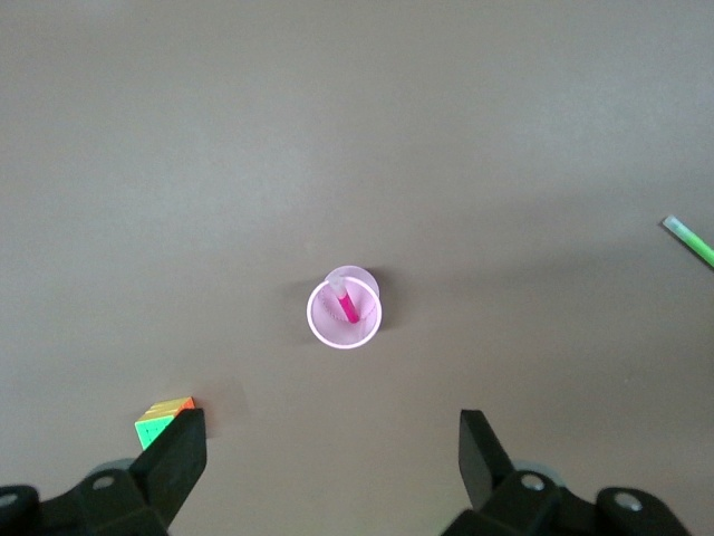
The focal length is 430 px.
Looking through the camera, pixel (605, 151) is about 57cm away.
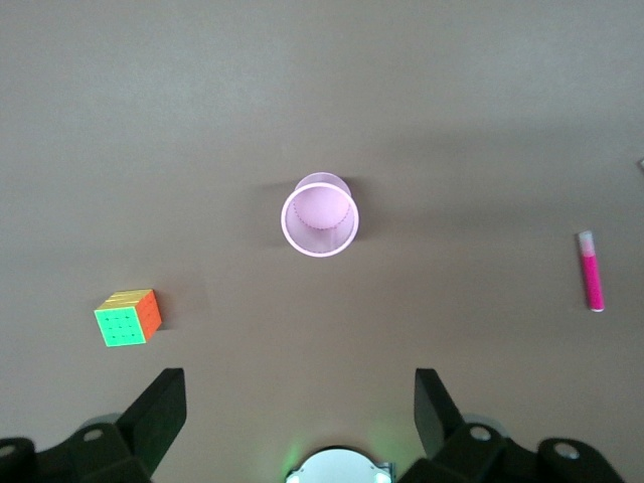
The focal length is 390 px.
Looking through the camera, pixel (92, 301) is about 60cm away.
